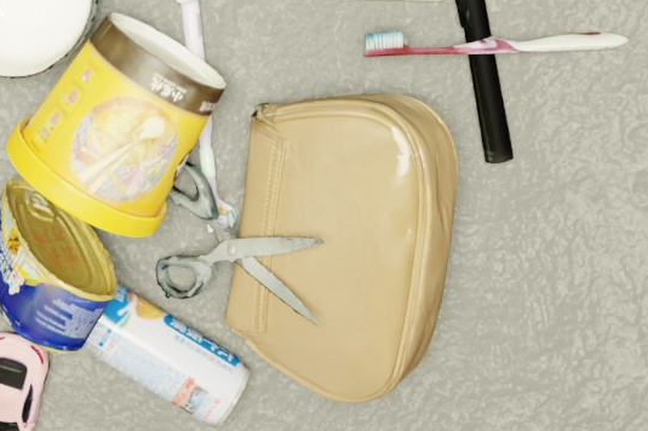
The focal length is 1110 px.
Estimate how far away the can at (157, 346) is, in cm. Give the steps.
Edge pixels: (101, 315), (238, 400)
Real size parallel to the image plane: about 11.7 cm
Size in pixels = sqrt((238 - 101)^2 + (400 - 315)^2) = 161 px
Depth = focal length * real size / size in pixels = 1110 * 11.7 / 161 = 80.7 cm
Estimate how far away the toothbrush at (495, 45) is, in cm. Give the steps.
Edge pixels: (365, 44), (625, 44)
Real size parallel to the image plane: about 17.6 cm
Size in pixels = 625 - 365 = 260 px
Depth = focal length * real size / size in pixels = 1110 * 17.6 / 260 = 75.1 cm
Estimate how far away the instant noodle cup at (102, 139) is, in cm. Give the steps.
Edge pixels: (170, 37), (65, 211)
Real size parallel to the image plane: about 13.7 cm
Size in pixels = sqrt((170 - 65)^2 + (211 - 37)^2) = 203 px
Depth = focal length * real size / size in pixels = 1110 * 13.7 / 203 = 74.9 cm
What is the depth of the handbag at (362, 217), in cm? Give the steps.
Edge pixels: (340, 96), (342, 402)
Real size parallel to the image plane: about 20.9 cm
Size in pixels = sqrt((342 - 340)^2 + (402 - 96)^2) = 306 px
Depth = focal length * real size / size in pixels = 1110 * 20.9 / 306 = 75.8 cm
